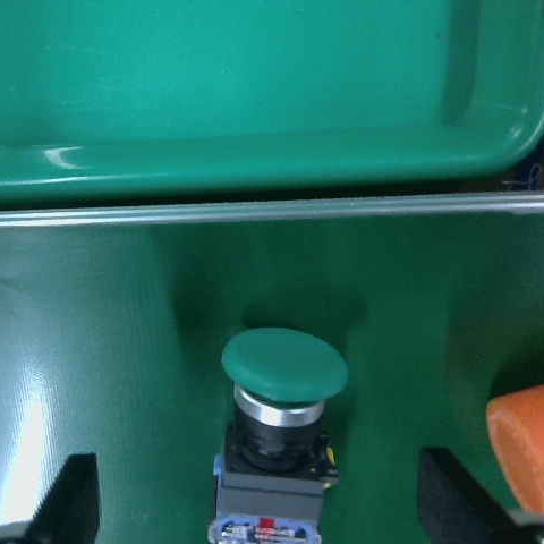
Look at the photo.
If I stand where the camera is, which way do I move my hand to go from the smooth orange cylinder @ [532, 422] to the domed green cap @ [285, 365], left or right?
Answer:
Left.
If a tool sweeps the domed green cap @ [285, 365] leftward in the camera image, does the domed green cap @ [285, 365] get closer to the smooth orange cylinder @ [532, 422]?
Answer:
No.
